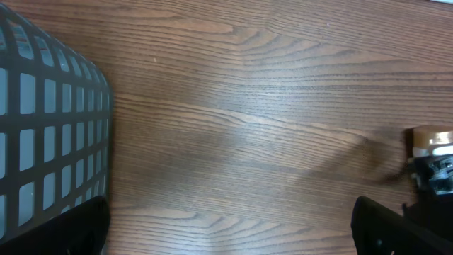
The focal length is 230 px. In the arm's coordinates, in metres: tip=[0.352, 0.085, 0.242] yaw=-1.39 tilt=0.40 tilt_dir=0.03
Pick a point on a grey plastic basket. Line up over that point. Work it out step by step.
Grey plastic basket: pixel (57, 96)
Going straight down, the gripper lands at: (215, 141)
Gap right in the image ≈ -0.128 m
Gap up in the image ≈ 0.053 m
Image right, in the arm's axes = (cos(yaw), sin(yaw)) = (cos(-1.39), sin(-1.39)) = (0.180, -0.984)
Image up, in the arm's axes = (-sin(yaw), cos(yaw)) = (0.984, 0.180)
Move = gap right * image right + gap up * image up = -0.128 * (0.180, -0.984) + 0.053 * (0.984, 0.180) = (0.029, 0.135) m
Goal = tip + move = (0.352, 0.085) + (0.029, 0.135) = (0.381, 0.220) m
Length of the move = sqrt(0.029^2 + 0.135^2) = 0.138 m
Lined up before moving (within 0.02 m)? 0.138 >= 0.02, so no
